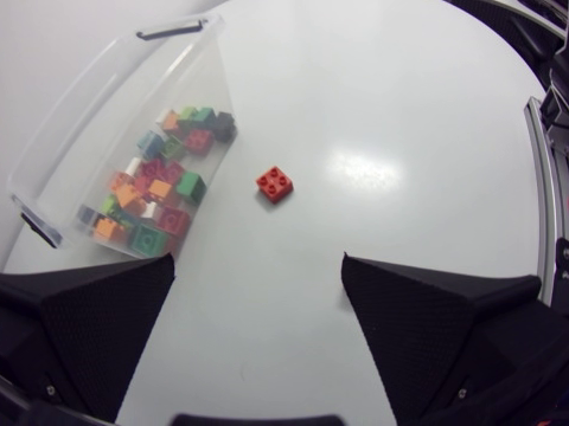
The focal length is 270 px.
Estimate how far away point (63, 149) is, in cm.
27.9
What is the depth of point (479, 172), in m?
0.271
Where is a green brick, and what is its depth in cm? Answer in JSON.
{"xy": [190, 187], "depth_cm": 31.1}
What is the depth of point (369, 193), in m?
0.301
